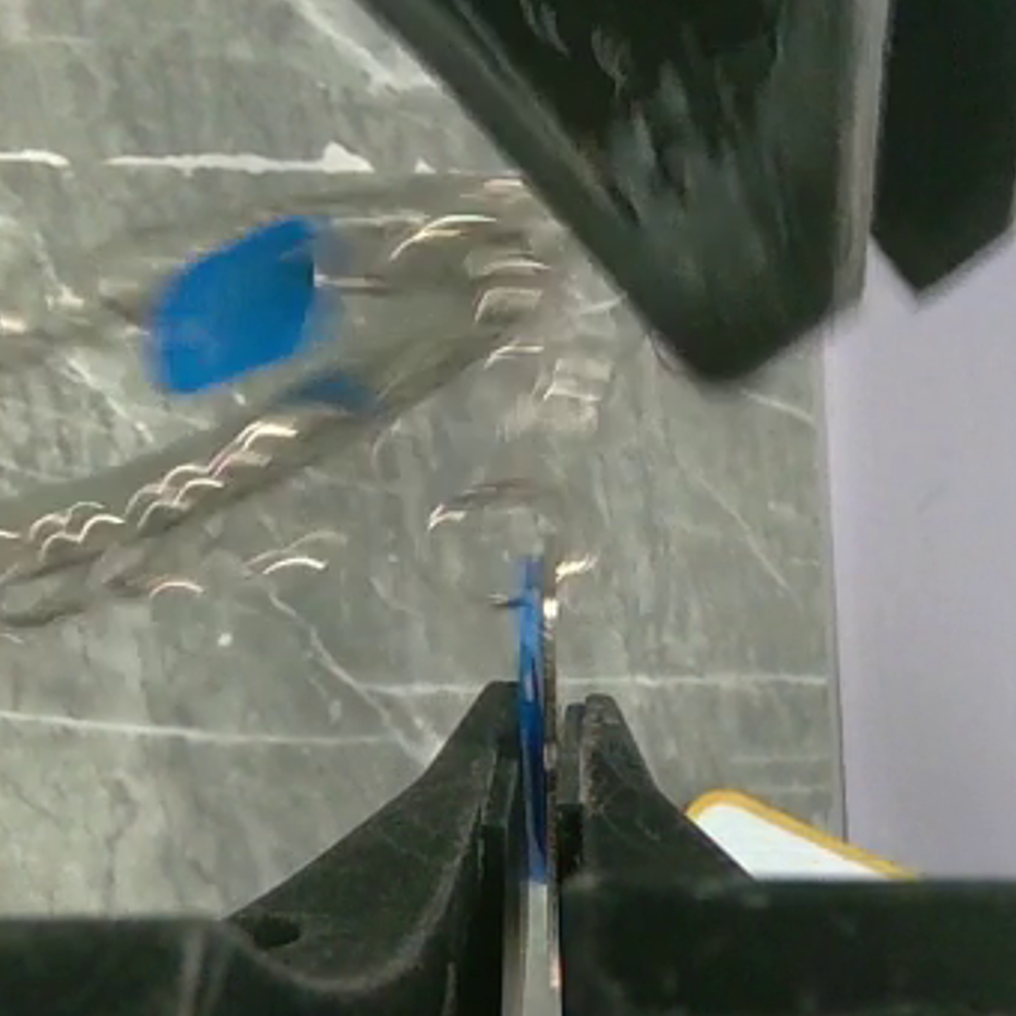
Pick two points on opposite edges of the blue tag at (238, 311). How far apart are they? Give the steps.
Actual size ≈ 4.1 cm
Edges: (215, 252), (260, 366)
Size in the image = √((260 - 215)² + (366 - 252)²) = 123 px
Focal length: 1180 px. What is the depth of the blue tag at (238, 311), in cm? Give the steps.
Distance from the camera = focal length × actual size / size in the image = 1180 × 4.1 / 123 = 39.3 cm
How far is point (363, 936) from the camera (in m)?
0.072
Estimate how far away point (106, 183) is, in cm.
37.1
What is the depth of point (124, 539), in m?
0.385
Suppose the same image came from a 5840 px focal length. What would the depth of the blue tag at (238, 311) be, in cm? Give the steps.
Distance from the camera = focal length × actual size / size in the image = 5840 × 4.1 / 123 = 194.7 cm
